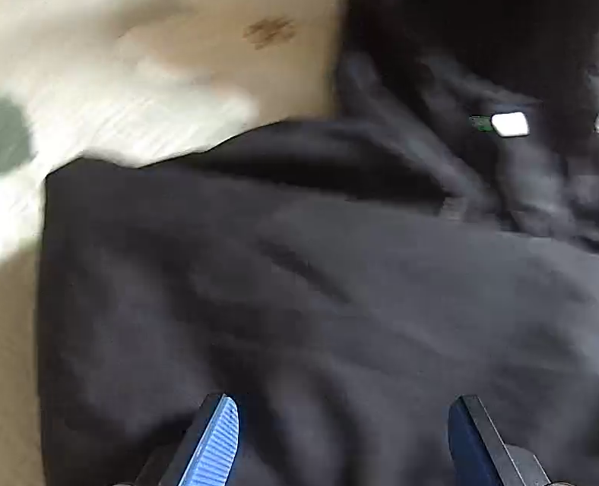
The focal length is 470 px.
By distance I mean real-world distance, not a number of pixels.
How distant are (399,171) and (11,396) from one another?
19.1 cm

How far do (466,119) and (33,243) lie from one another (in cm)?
21.3

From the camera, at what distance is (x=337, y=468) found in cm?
13.3

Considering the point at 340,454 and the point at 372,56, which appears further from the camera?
the point at 372,56

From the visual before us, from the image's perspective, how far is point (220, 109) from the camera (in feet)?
0.802

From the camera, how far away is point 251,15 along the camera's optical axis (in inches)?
11.81

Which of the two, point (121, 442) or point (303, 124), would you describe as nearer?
point (121, 442)

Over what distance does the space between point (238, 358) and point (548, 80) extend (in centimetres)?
21.9

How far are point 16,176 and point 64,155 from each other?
0.028m

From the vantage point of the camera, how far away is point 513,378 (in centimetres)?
15.4

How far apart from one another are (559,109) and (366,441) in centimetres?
20.3

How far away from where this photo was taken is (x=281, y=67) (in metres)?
0.271

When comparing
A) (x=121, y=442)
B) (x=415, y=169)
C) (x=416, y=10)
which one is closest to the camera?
(x=121, y=442)

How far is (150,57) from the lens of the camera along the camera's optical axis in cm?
26.4

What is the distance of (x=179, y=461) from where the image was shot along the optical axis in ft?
0.273

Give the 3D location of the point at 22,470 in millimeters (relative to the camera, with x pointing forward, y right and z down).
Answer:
(147, -113, 86)

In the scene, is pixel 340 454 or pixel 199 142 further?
pixel 199 142

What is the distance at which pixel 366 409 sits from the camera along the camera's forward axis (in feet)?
0.463

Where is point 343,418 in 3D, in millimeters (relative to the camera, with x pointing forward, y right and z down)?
(139, 13, 55)

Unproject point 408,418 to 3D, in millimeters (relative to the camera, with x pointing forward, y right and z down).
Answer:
(143, 35, 57)

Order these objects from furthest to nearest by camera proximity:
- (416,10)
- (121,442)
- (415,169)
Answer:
(416,10) > (415,169) > (121,442)

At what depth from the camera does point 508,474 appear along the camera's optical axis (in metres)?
0.074

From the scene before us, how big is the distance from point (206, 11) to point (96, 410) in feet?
0.893
